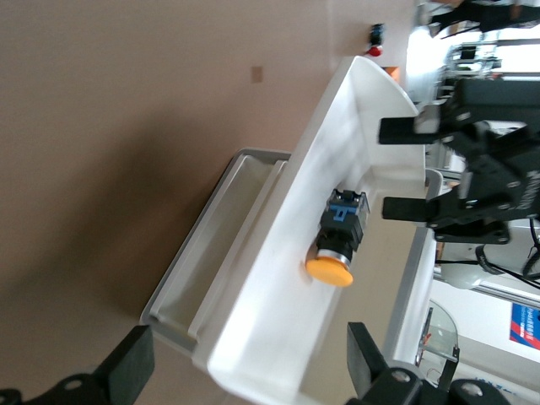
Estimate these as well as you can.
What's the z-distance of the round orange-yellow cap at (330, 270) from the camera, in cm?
Around 26.6 centimeters.
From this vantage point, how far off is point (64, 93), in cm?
Its depth is about 28.2 centimeters.
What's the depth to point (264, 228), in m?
0.208 meters, roughly.
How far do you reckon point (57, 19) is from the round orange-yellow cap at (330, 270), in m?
Straight line: 0.304 meters.
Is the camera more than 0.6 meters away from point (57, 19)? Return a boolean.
false
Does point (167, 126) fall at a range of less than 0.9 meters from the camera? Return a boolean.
true
